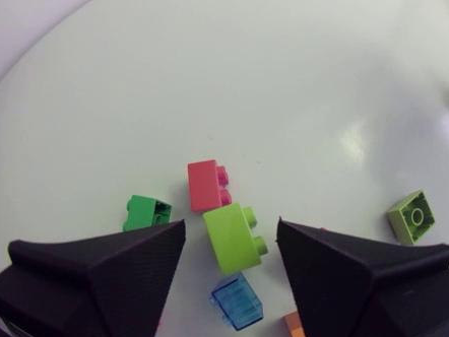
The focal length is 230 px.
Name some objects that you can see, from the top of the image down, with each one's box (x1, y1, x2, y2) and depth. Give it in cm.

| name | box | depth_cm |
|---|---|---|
| red toy block | [188, 159, 232, 211] | 14.4 |
| green toy block | [387, 191, 435, 245] | 13.0 |
| green toy block | [123, 195, 171, 231] | 14.3 |
| green toy block | [203, 203, 267, 275] | 10.3 |
| translucent blue toy block | [210, 272, 263, 331] | 12.0 |

